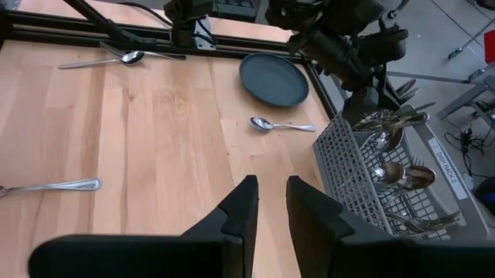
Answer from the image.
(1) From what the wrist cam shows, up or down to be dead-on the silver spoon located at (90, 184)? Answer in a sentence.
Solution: Shift down.
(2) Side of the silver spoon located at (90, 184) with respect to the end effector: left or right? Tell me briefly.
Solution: Confirmed: left.
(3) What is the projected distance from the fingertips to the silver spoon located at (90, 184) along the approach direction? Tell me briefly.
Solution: Roughly 10.1 in ahead of the tips.
